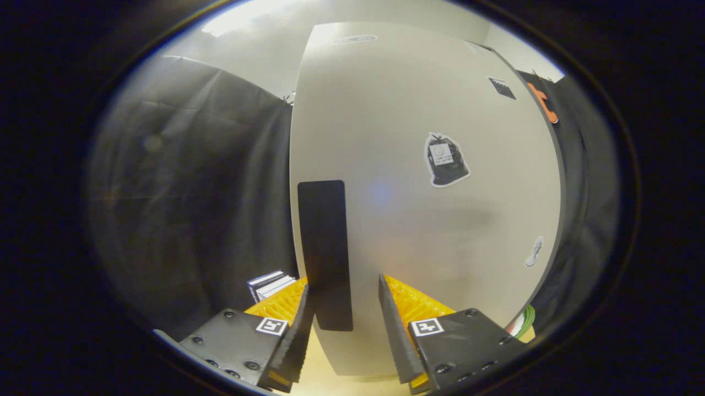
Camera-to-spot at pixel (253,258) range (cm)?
Roughly 65.7 cm from the viewpoint.
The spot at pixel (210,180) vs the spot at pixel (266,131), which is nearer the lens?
I'd say the spot at pixel (210,180).
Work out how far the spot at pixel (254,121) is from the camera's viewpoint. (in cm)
About 65.0 cm.
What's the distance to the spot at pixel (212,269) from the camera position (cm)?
It's roughly 48.1 cm from the lens.
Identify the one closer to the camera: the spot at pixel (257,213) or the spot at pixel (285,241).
That would be the spot at pixel (257,213).
